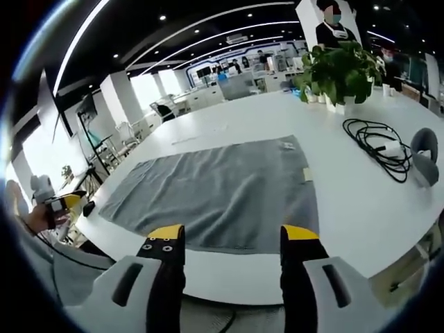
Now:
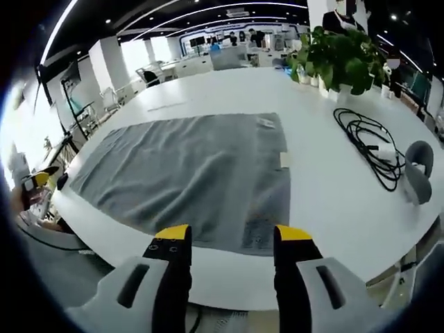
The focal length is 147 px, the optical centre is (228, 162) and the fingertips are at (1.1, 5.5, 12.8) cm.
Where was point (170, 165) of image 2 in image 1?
[207, 190]
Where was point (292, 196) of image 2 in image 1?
[318, 204]
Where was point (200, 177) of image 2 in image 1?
[240, 197]
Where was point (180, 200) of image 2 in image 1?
[224, 219]
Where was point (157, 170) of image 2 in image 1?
[193, 195]
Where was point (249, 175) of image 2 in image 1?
[279, 191]
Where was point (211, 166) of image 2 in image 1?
[247, 187]
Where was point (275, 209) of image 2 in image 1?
[304, 217]
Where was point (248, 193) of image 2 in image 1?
[280, 206]
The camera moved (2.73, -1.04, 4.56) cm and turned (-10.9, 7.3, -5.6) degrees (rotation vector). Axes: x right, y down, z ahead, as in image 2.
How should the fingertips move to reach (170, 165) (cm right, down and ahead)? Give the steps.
In image 1: (207, 190)
Lens distortion: too large to triangulate
Depth by eye ≈ 28.6 cm
Right of the camera ≈ -12.1 cm
Down from the camera ≈ 0.5 cm
From the fingertips = (right, down, depth) - fingertips = (-12.1, 0.5, 28.6) - (1.1, 5.5, 12.8) = (-13.2, -5.0, 15.8) cm
Would closing now pinch that exact spot? no
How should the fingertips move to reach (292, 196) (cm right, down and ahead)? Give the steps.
In image 1: (318, 204)
Lens distortion: too large to triangulate
Depth by eye ≈ 20.5 cm
Right of the camera ≈ 9.7 cm
Down from the camera ≈ 5.2 cm
From the fingertips = (right, down, depth) - fingertips = (9.7, 5.2, 20.5) - (1.1, 5.5, 12.8) = (8.6, -0.3, 7.7) cm
Would closing now pinch that exact spot? no
